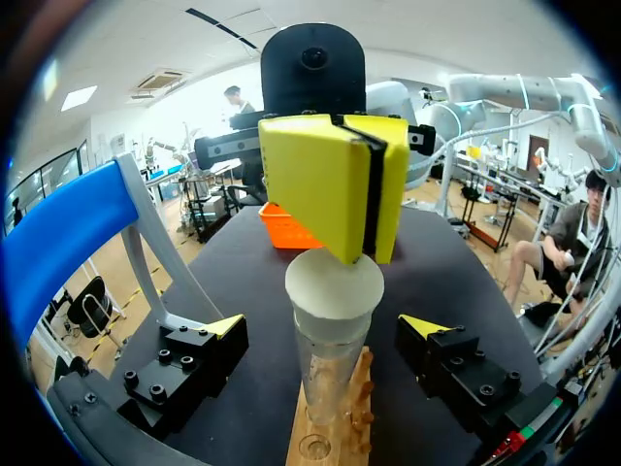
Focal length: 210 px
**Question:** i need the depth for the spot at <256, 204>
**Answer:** 1553 mm

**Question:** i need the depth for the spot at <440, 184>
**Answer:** 3797 mm

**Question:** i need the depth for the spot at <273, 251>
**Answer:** 451 mm

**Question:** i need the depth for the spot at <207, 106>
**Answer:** 3505 mm

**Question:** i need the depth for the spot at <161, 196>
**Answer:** 3761 mm

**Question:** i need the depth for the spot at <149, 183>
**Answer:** 2011 mm

